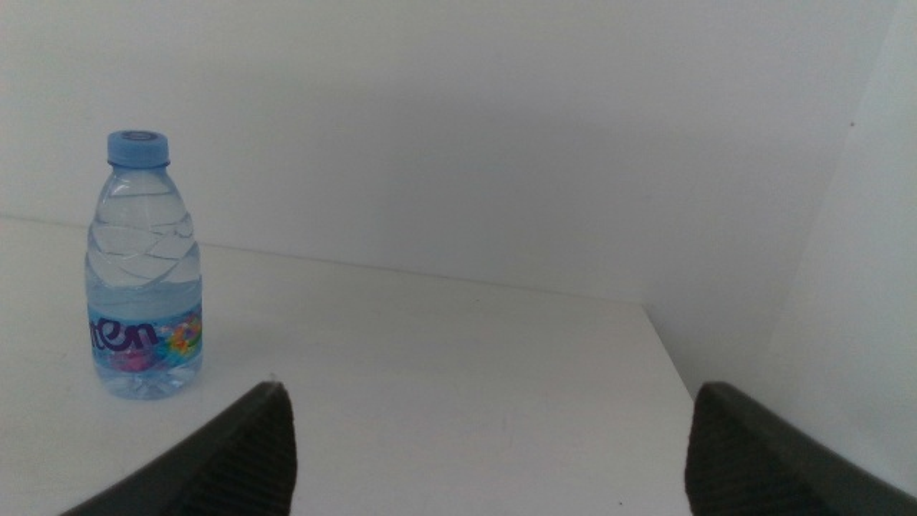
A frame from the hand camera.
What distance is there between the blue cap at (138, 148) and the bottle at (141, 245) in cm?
~5.6 centimeters
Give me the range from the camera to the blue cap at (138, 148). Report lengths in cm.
36.7 centimeters.
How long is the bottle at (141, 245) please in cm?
Estimated 16.5 centimeters.
